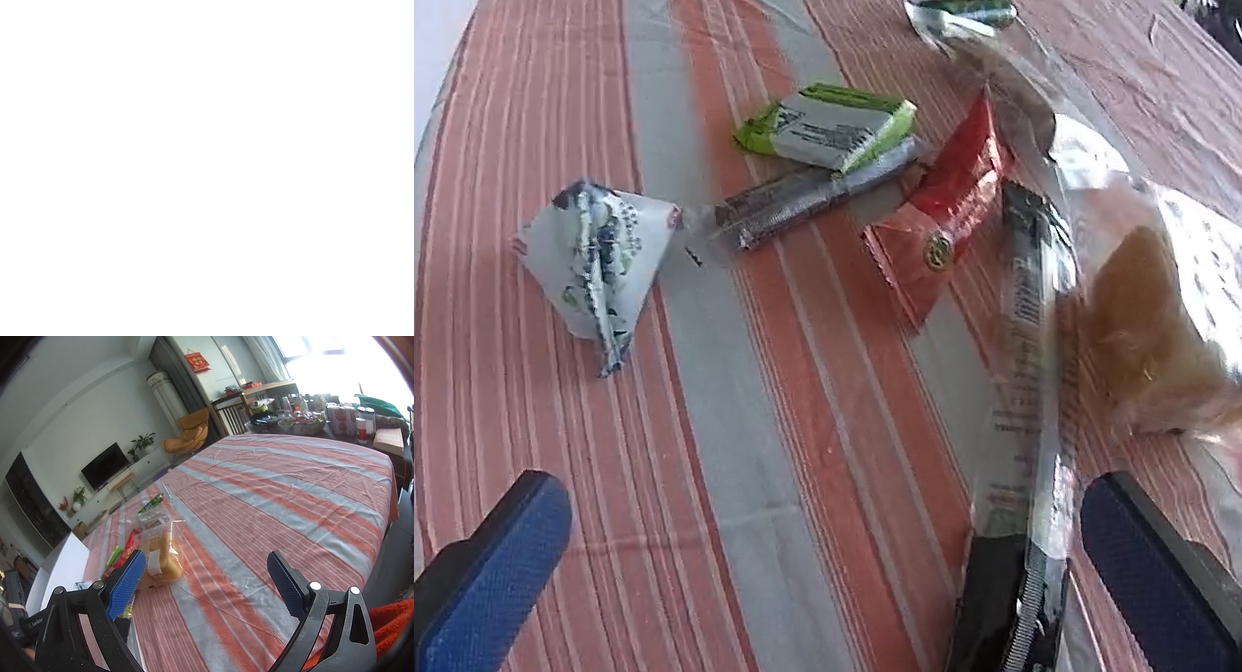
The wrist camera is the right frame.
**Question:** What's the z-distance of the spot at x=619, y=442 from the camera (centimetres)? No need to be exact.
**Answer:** The spot at x=619, y=442 sits 17 centimetres from the camera.

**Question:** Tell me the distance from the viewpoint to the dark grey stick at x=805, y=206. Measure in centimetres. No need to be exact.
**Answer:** The dark grey stick at x=805, y=206 lies at roughly 22 centimetres from the camera.

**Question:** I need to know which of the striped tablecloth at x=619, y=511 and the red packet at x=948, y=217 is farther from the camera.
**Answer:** Between the striped tablecloth at x=619, y=511 and the red packet at x=948, y=217, the object deeper in the scene is the red packet.

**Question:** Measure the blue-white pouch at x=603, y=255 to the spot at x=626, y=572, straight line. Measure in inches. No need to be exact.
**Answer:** Taking depth into account, the blue-white pouch at x=603, y=255 and the spot at x=626, y=572 are 3 inches apart.

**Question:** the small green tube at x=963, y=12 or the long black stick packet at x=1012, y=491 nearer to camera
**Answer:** Of the small green tube at x=963, y=12 and the long black stick packet at x=1012, y=491, the lower depth value goes to the long black stick packet.

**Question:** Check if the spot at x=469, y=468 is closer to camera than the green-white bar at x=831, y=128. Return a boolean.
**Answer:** true

